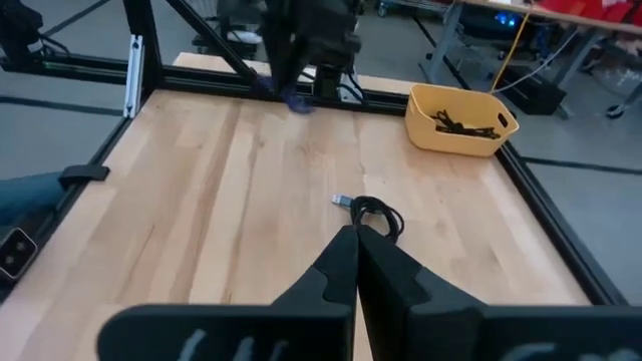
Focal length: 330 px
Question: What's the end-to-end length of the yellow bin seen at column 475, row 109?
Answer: 21.3cm

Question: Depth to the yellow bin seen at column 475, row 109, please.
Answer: 69.9cm

